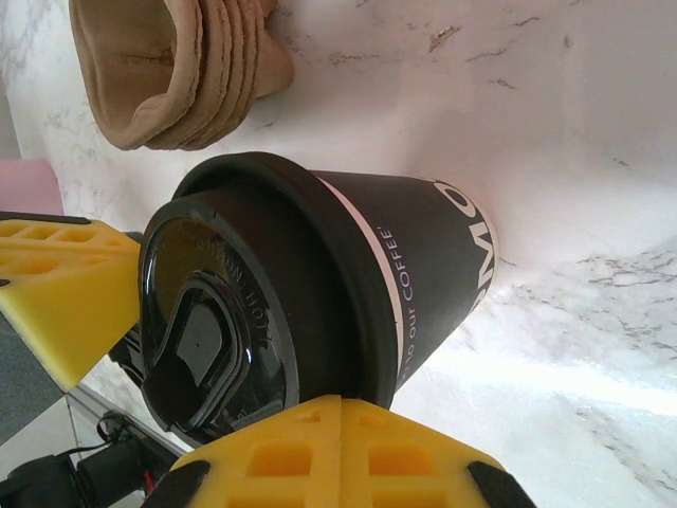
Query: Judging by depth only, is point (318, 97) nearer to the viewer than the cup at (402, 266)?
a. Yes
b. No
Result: b
